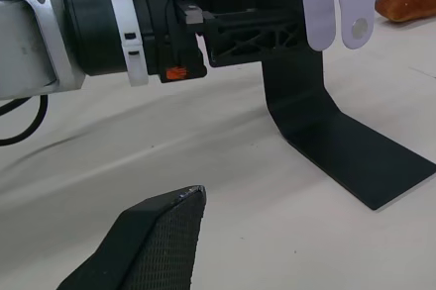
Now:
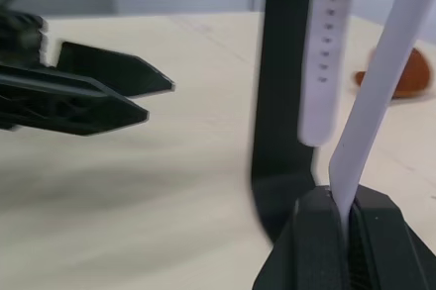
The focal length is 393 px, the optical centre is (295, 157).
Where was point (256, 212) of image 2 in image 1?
[283, 133]
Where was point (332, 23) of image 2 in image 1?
out of view
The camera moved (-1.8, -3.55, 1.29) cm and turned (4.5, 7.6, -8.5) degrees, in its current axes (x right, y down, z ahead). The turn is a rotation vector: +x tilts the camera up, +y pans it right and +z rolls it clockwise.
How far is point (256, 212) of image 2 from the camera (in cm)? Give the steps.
Match in image 1: (283, 133)
Lens distortion: small
Corrected for the turn = (283, 133) rotated by (-4.5, -7.6, 8.5) degrees = (232, 158)
Parallax in y = 158 - 212 = -54 px
Pixels from centre = 158 - 157 = 1 px
Depth = (focal length * move down - pixels from centre * move ahead) / parallax = (393 * (-3.55) - 1 * 1.29) / (-54) = (-1395.15 - 1.29) / (-54) = -1396.44 / (-54) = 25.9 cm
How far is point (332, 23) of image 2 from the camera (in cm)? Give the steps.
Match in image 1: out of view, so can't triangulate
Depth by eye ~ 19.6 cm
